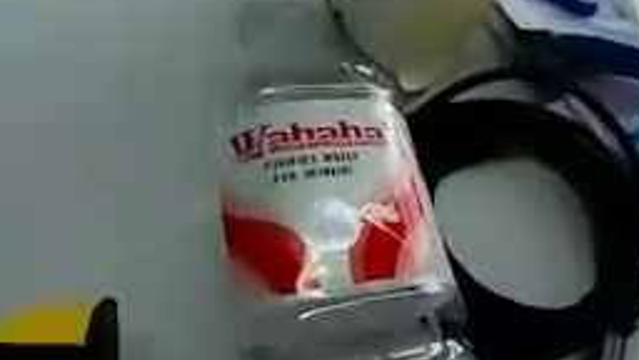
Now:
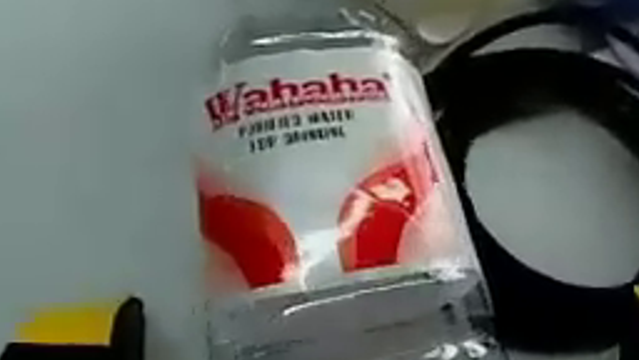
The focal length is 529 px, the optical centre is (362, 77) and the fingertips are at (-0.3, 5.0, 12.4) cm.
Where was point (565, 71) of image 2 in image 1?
[525, 123]
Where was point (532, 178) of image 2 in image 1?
[494, 213]
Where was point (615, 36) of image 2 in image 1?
[571, 92]
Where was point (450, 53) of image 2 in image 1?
[426, 100]
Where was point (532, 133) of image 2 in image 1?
[495, 175]
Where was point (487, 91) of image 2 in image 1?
[457, 135]
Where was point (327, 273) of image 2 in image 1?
[339, 284]
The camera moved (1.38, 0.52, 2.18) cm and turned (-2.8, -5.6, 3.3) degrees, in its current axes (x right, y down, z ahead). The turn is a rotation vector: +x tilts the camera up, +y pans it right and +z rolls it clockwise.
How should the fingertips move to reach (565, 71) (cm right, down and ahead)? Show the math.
Same point in image 1: (525, 123)
Lens distortion: too large to triangulate
Depth by eye ≈ 17.6 cm
Right of the camera ≈ 7.1 cm
Down from the camera ≈ -0.2 cm
Offset = (right, down, depth) - fingertips = (7.1, -0.2, 17.6) - (-0.3, 5.0, 12.4) = (7.4, -5.2, 5.2) cm
Would the fingertips close on that exact spot? no
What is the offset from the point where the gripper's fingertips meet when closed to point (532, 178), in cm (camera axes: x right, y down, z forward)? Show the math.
Same point in image 1: (494, 213)
Lens distortion: too large to triangulate
Depth by eye ≈ 15.7 cm
Right of the camera ≈ 5.3 cm
Down from the camera ≈ 3.1 cm
Offset = (right, down, depth) - fingertips = (5.3, 3.1, 15.7) - (-0.3, 5.0, 12.4) = (5.6, -1.9, 3.3) cm
Would the fingertips close on that exact spot? no
